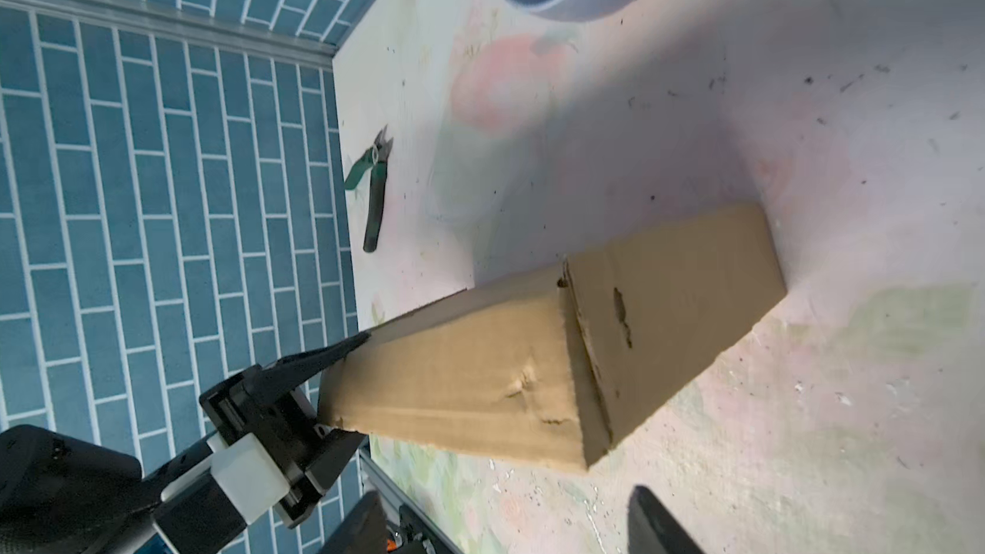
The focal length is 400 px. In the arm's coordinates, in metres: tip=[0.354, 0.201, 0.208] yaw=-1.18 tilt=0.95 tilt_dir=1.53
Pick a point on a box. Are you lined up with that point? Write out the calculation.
Box: pixel (528, 370)
Spot straight below the gripper: (563, 470)
Gap right in the picture: about -0.016 m
Gap up in the picture: about 0.022 m
Picture right, in the arm's axes = (cos(yaw), sin(yaw)) = (cos(-1.18), sin(-1.18)) = (0.381, -0.925)
Picture up, in the arm's axes = (-sin(yaw), cos(yaw)) = (0.925, 0.381)
Move = gap right * picture right + gap up * picture up = -0.016 * (0.381, -0.925) + 0.022 * (0.925, 0.381) = (0.014, 0.023) m
Goal = tip + move = (0.354, 0.201) + (0.014, 0.023) = (0.368, 0.224) m
Distance to move = sqrt(0.014^2 + 0.023^2) = 0.027 m
Lined up (within 0.02 m)? 0.027 >= 0.02, so no
